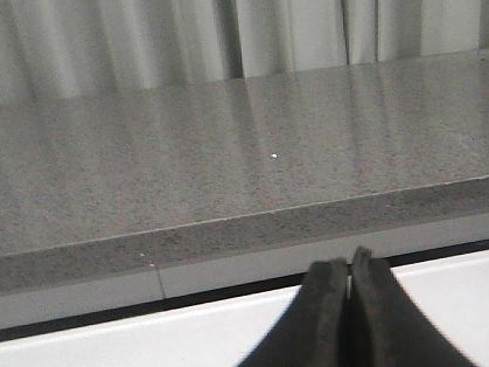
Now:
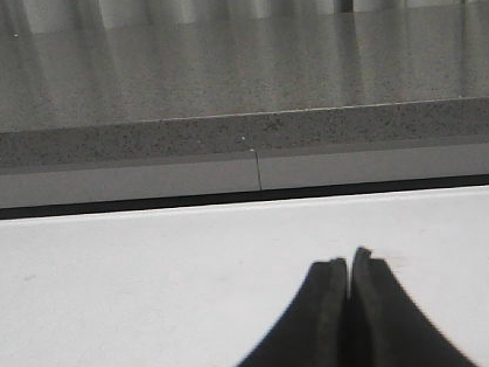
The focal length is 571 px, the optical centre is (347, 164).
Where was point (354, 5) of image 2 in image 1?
[243, 68]
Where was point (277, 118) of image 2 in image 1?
[175, 233]
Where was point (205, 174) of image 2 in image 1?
[106, 291]
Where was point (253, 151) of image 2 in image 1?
[153, 265]
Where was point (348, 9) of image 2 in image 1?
[238, 74]
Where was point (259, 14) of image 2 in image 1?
[147, 83]
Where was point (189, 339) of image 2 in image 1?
out of view
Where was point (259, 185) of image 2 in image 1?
[162, 294]
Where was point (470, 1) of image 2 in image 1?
[355, 62]
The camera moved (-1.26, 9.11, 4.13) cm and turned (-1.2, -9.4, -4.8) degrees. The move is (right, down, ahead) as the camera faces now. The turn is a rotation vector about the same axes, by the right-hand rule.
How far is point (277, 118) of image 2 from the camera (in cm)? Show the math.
In image 1: (175, 233)
Lens distortion: small
Without the rotation = (175, 233) rotated by (1.2, 9.4, 4.8) degrees = (269, 208)
Shift in y = 208 - 118 = 90 px
Pixels from centre = 208 - 164 = 44 px
Depth = (focal length * move down - pixels from centre * move ahead) / shift = (571 * 9.11 - 44 * 4.13) / 90 = (5201.81 - 181.72) / 90 = 5020.09 / 90 = 55.8 cm
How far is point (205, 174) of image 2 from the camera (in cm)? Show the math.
In image 1: (106, 291)
Lens distortion: small
Without the rotation = (106, 291) rotated by (1.2, 9.4, 4.8) degrees = (202, 256)
Shift in y = 256 - 174 = 82 px
Pixels from centre = 256 - 164 = 92 px
Depth = (focal length * move down - pixels from centre * move ahead) / shift = (571 * 9.11 - 92 * 4.13) / 82 = (5201.81 - 379.96) / 82 = 4821.85 / 82 = 58.8 cm
